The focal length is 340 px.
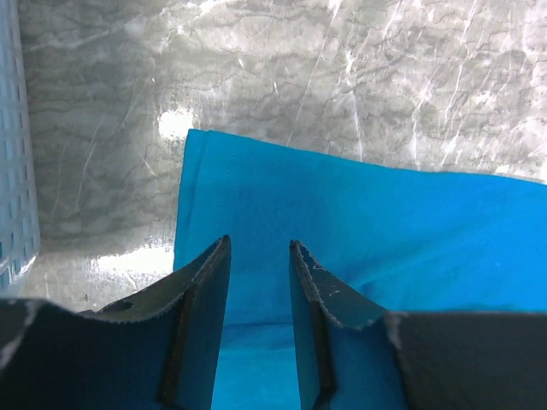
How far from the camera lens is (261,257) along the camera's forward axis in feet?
0.612

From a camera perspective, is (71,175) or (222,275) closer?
(222,275)

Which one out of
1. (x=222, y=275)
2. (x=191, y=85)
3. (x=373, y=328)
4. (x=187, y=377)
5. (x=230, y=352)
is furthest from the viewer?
(x=230, y=352)

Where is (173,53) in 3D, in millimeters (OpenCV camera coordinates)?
(-47, -74, 159)

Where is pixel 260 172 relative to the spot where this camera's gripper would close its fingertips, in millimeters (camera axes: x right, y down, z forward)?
(0, -36, 27)

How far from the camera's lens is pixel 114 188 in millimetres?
168

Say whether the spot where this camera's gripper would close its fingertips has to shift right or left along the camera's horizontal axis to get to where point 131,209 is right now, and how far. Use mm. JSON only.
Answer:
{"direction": "left", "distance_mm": 67}

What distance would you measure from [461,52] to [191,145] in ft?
0.504

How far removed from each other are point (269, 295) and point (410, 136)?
0.390 feet

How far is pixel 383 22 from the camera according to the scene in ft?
0.558

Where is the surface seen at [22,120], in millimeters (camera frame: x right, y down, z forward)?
(-104, -36, 138)

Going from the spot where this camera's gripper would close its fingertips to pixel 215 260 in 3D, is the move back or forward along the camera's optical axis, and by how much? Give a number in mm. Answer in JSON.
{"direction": "back", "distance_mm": 34}

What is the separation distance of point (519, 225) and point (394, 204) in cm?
8.3

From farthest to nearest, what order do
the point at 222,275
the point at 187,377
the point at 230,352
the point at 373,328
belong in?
the point at 230,352 > the point at 222,275 > the point at 187,377 > the point at 373,328

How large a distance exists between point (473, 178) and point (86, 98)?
21.2 cm

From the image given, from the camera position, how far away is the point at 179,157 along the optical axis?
0.169m

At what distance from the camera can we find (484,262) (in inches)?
8.07

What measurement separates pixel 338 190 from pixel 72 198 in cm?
13.8

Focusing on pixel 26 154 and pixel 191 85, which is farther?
pixel 191 85

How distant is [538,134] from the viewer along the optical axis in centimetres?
19.6

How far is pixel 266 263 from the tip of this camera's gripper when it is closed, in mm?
40

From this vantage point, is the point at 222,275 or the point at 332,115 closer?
the point at 222,275

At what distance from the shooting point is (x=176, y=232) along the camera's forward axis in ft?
0.582

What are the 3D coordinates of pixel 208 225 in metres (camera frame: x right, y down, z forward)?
(-0.034, 0.010, 0.179)

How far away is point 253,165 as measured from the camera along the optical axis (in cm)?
17.6

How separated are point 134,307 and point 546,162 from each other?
240 mm

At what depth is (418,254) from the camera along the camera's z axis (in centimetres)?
19.9
